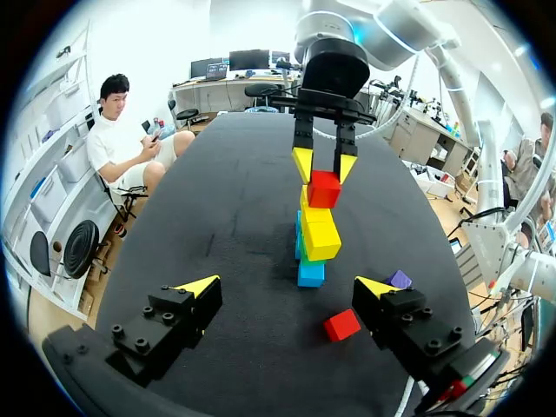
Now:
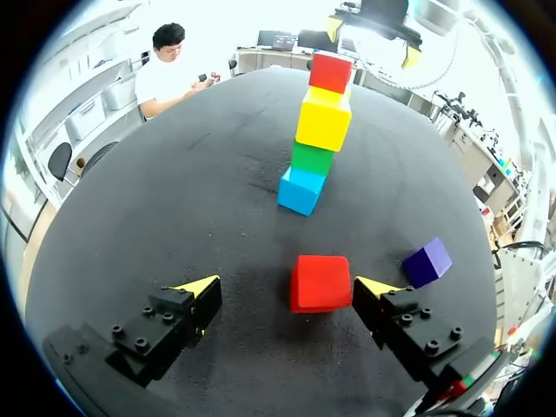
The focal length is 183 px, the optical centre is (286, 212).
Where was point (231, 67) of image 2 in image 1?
[171, 108]
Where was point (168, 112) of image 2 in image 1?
[154, 207]
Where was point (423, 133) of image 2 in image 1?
[374, 153]
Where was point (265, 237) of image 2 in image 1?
[301, 309]
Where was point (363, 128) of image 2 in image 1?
hidden
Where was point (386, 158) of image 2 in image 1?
[352, 209]
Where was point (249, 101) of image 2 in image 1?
[226, 180]
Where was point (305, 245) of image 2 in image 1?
[324, 304]
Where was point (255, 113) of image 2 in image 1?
[239, 197]
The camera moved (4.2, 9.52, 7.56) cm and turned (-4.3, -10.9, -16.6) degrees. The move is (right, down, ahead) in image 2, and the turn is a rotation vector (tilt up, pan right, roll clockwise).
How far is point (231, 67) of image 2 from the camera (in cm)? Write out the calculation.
Same point in image 1: (171, 108)
Lens distortion: too large to triangulate
Depth by eye: about 170.8 cm
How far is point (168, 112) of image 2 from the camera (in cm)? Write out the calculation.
Same point in image 1: (154, 207)
Lens distortion: too large to triangulate
Depth by eye: about 26.6 cm
